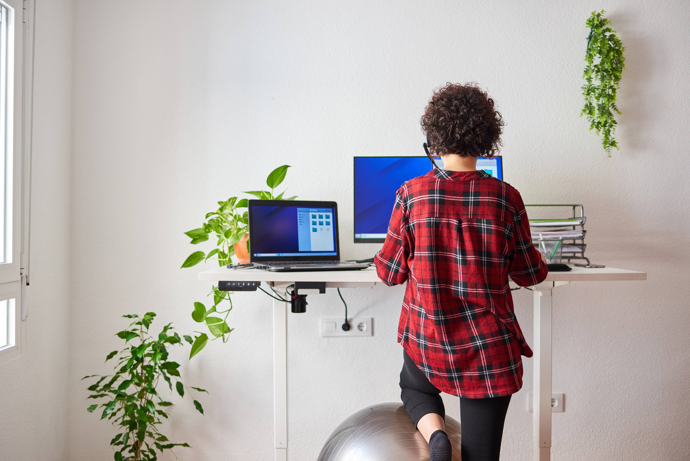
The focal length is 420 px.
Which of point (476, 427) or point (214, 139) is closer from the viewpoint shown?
point (476, 427)

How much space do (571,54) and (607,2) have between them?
0.98 ft

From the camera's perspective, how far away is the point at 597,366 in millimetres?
1916

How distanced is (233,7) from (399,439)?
1.92 m

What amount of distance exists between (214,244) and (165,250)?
0.75 feet

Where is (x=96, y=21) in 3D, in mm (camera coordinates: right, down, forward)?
(-1153, -966, 1943)

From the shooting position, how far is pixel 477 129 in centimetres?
106

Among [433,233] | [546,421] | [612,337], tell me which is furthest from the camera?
[612,337]

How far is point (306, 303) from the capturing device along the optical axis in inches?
61.1

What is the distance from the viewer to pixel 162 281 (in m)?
1.94

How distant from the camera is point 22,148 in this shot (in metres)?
1.59

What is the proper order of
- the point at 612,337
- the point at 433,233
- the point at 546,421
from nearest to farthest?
the point at 433,233, the point at 546,421, the point at 612,337

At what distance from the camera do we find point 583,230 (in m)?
1.56

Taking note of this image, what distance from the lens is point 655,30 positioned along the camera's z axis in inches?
75.7

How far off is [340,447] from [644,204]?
171 cm

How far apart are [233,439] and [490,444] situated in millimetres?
1298

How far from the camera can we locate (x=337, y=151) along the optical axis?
1.93 m

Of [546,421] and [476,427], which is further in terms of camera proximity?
[546,421]

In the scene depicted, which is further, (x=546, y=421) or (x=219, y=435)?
(x=219, y=435)

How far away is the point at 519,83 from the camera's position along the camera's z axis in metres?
1.92

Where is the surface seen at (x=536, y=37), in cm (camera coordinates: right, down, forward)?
(87, -88, 192)

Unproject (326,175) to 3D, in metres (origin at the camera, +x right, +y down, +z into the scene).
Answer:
(-0.09, -0.25, 1.93)

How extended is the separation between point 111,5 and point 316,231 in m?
1.44
